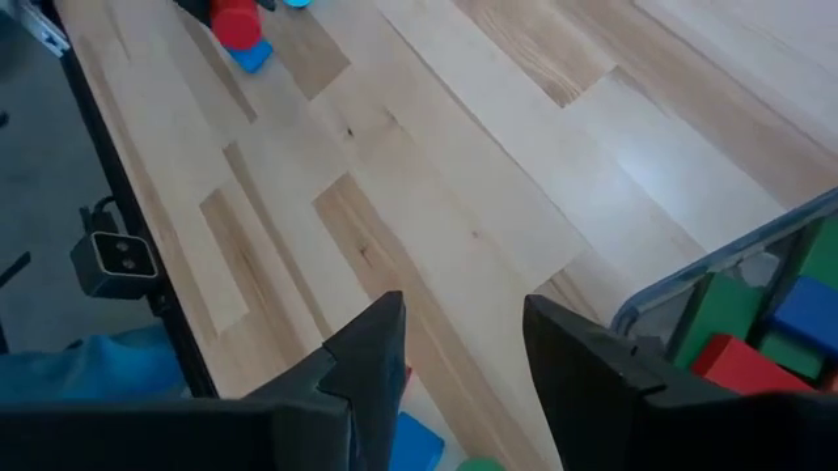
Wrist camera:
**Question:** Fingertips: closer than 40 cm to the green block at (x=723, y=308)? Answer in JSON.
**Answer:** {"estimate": true}

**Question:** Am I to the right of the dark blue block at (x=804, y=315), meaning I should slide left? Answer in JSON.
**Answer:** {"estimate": false}

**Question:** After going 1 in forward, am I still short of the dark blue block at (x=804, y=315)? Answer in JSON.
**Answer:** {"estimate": true}

